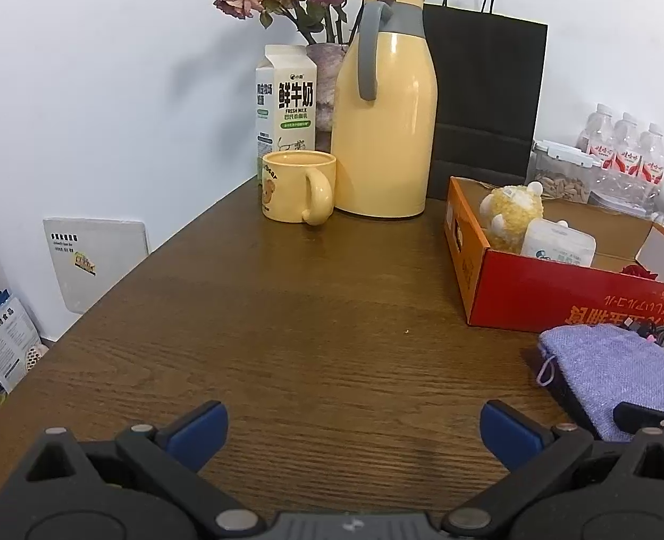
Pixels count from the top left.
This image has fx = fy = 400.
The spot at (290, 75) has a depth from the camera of 21.3 inches.
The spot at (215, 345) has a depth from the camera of 11.3 inches.
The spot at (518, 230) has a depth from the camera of 12.9 inches.
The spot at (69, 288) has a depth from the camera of 42.3 inches.
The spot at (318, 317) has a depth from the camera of 12.7 inches.
